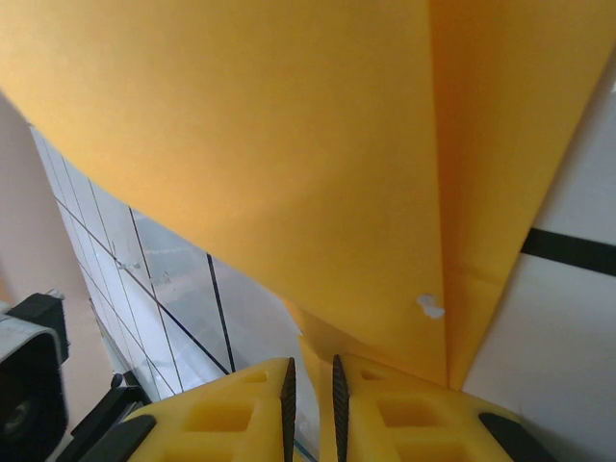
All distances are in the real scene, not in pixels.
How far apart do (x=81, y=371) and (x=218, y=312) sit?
2.171 ft

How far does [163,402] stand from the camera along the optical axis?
6.8 cm

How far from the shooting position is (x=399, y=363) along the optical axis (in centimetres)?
8.0

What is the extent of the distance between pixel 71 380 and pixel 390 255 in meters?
0.774

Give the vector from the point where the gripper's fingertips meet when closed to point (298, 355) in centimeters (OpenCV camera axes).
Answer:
(-0.5, 0.2, 2.2)

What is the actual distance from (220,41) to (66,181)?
1.253 ft

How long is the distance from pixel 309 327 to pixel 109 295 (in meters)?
0.387

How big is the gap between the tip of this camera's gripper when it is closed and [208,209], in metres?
0.053

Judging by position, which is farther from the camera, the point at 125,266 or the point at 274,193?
the point at 125,266

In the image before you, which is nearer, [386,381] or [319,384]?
[386,381]

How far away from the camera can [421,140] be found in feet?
0.193

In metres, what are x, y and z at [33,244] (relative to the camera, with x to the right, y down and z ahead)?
(-0.412, 0.015, 0.565)

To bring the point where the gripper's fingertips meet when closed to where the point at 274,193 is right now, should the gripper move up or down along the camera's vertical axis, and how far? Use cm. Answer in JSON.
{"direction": "up", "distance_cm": 4.4}

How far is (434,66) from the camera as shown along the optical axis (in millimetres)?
54

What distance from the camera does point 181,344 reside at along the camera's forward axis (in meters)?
0.230

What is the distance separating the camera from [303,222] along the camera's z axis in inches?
3.30

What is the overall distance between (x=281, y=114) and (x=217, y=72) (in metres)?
0.021

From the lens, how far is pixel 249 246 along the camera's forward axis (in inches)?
3.99

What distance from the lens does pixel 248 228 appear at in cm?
9.8

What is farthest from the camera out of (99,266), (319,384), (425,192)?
(99,266)

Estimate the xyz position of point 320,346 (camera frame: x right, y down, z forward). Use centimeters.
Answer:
(0.3, 2.9, 9.9)

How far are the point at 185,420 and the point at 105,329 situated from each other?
1.995 ft

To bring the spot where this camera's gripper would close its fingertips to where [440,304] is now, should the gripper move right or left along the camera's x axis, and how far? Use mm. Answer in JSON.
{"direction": "right", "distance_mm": 21}

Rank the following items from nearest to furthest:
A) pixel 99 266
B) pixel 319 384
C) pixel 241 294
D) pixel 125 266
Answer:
pixel 319 384, pixel 241 294, pixel 125 266, pixel 99 266

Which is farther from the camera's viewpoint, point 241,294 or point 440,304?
point 241,294

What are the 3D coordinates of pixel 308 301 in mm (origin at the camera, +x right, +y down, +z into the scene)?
(0, 16, 94)

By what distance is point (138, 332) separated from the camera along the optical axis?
347 mm
